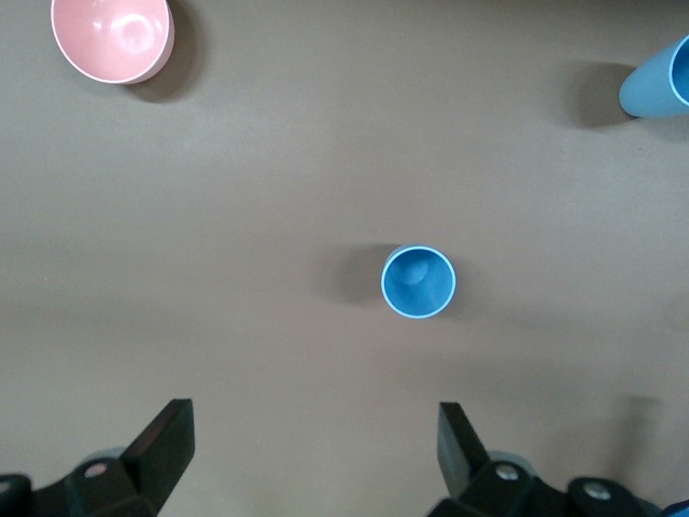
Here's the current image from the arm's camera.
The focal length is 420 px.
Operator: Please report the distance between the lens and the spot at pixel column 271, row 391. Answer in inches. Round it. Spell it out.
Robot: Twenty-three inches
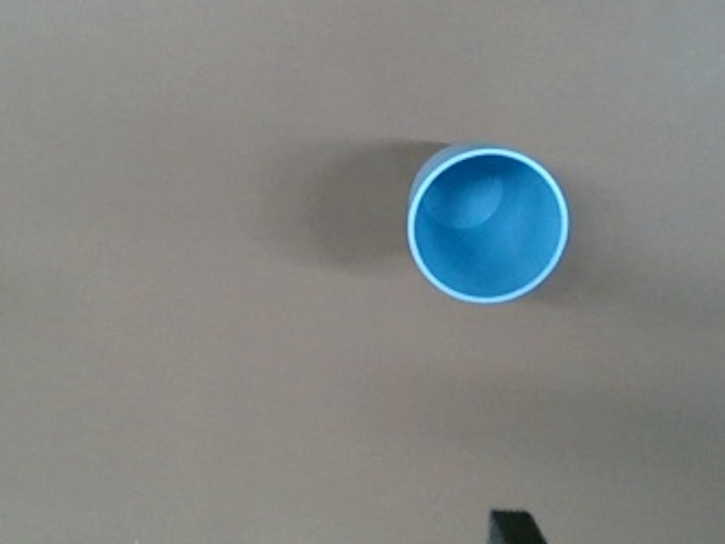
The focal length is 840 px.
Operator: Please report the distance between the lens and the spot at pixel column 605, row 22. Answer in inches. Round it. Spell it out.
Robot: Twenty inches
